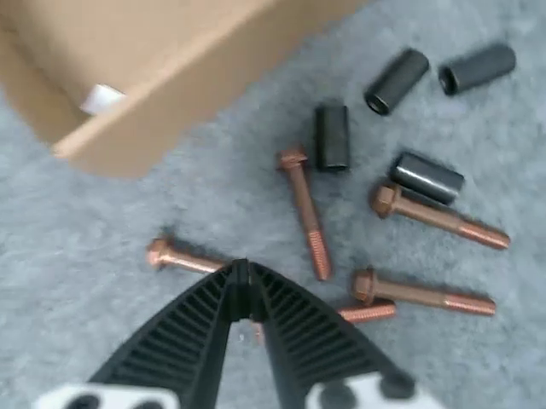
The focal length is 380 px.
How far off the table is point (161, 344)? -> 0.127 m
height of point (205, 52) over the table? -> 0.066 m
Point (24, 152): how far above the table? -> 0.000 m
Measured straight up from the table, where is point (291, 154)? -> 0.016 m
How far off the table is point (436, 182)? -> 0.016 m
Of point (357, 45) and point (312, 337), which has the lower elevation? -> point (357, 45)
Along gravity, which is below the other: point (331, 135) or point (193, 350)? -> point (331, 135)
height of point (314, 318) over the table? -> 0.117 m
